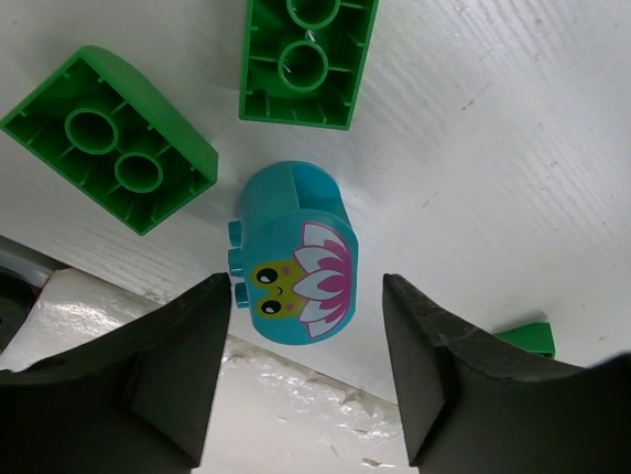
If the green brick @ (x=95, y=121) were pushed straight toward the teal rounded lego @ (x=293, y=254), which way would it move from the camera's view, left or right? right
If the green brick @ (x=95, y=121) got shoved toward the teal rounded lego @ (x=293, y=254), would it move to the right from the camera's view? yes
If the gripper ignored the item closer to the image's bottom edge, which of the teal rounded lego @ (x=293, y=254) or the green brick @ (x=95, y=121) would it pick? the green brick
